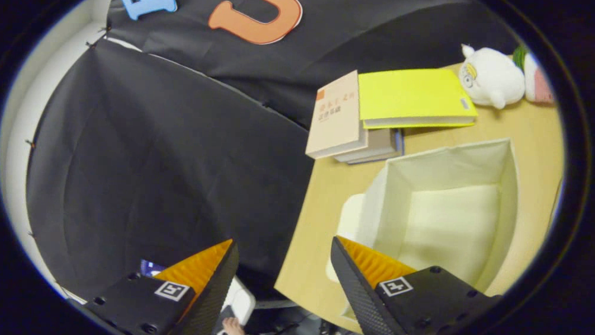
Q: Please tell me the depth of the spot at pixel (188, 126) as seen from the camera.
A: 64.5cm
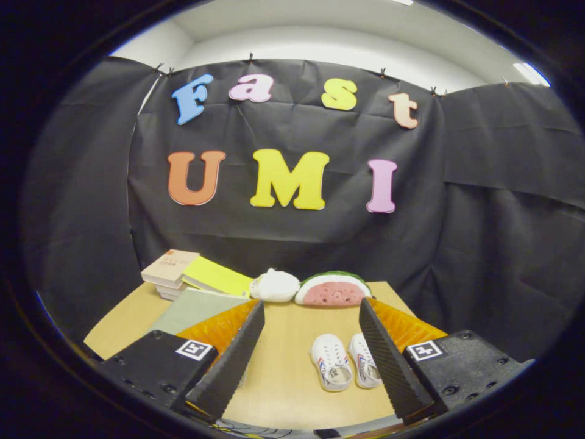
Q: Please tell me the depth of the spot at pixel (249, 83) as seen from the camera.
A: 76.4cm
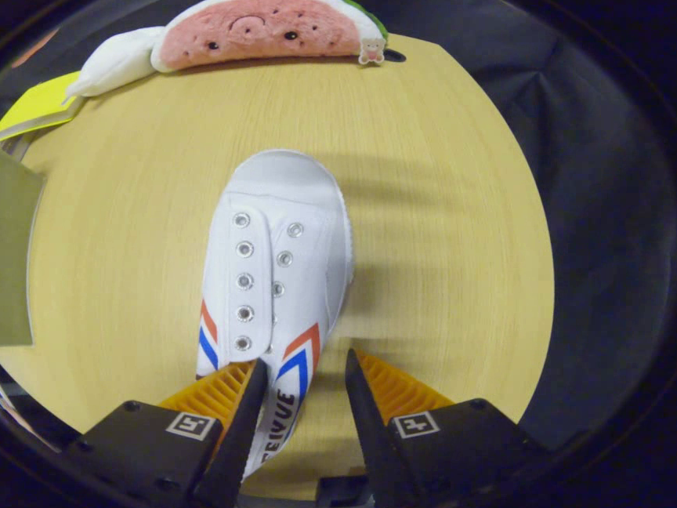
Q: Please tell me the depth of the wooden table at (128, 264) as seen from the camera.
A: 14.6cm
